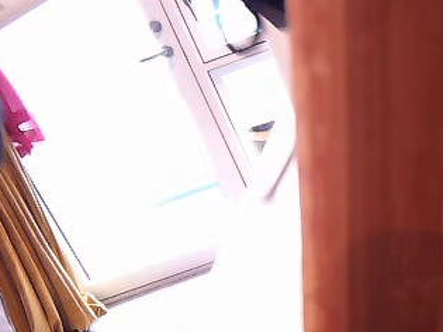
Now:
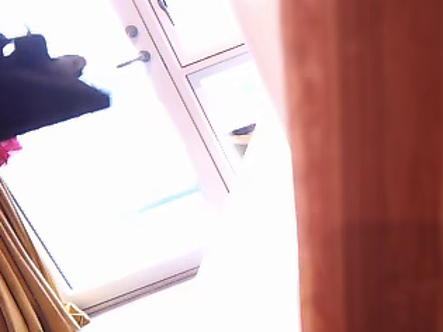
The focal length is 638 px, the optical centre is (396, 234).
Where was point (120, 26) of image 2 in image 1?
[144, 20]
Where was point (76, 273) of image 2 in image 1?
[95, 265]
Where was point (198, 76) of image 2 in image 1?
[220, 72]
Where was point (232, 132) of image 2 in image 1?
[252, 129]
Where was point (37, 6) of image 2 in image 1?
[63, 0]
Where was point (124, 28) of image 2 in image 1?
[148, 23]
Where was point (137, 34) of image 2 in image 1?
[160, 29]
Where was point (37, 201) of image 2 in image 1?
[58, 193]
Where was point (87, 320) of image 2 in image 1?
[105, 310]
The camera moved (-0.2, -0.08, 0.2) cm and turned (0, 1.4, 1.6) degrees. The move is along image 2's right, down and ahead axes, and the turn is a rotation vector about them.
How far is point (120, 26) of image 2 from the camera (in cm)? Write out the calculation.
Match in image 1: (144, 20)
Lens distortion: small
Corrected for the turn = (144, 20) rotated by (0, -1.4, -1.6) degrees = (120, 25)
Parallax in y = 25 - 26 = -1 px, too small to triangulate
Estimated depth: about 250.7 cm
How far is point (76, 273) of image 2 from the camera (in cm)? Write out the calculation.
Match in image 1: (95, 265)
Lens distortion: small
Corrected for the turn = (95, 265) rotated by (0, -1.4, -1.6) degrees = (77, 274)
Parallax in x = 77 - 76 = 1 px, too small to triangulate
Estimated depth: about 289.3 cm
